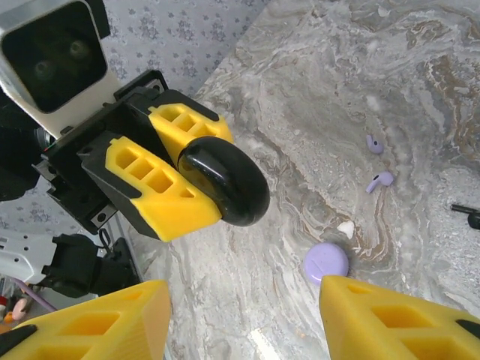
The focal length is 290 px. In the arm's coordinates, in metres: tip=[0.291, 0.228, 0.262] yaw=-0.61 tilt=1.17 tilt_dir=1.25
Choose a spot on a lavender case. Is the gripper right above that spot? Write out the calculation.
Lavender case: at (326, 261)
Spot straight below the gripper: (404, 355)
Error right in the image ≈ -0.046 m
Error up in the image ≈ 0.090 m
Image right, in the arm's axes = (cos(yaw), sin(yaw)) = (cos(-0.61), sin(-0.61)) = (0.820, -0.573)
Image up, in the arm's axes = (-sin(yaw), cos(yaw)) = (0.573, 0.820)
Move = error right × image right + error up × image up = -0.046 × (0.820, -0.573) + 0.090 × (0.573, 0.820) = (0.014, 0.100) m
Target = tip + move = (0.291, 0.228) + (0.014, 0.100) = (0.305, 0.328) m
Distance to move = √(0.014² + 0.100²) = 0.101 m
Lined up (within 0.02 m)? 0.101 ≥ 0.02, so no
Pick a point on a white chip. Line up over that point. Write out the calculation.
White chip: at (345, 229)
Spot straight below the gripper: (404, 355)
Error right in the image ≈ -0.022 m
Error up in the image ≈ 0.129 m
Image right, in the arm's axes = (cos(yaw), sin(yaw)) = (cos(-0.61), sin(-0.61)) = (0.820, -0.573)
Image up, in the arm's axes = (-sin(yaw), cos(yaw)) = (0.573, 0.820)
Move = error right × image right + error up × image up = -0.022 × (0.820, -0.573) + 0.129 × (0.573, 0.820) = (0.056, 0.118) m
Target = tip + move = (0.291, 0.228) + (0.056, 0.118) = (0.347, 0.346) m
Distance to move = √(0.056² + 0.118²) = 0.131 m
Lined up before moving (within 0.02 m)? 0.131 ≥ 0.02, so no
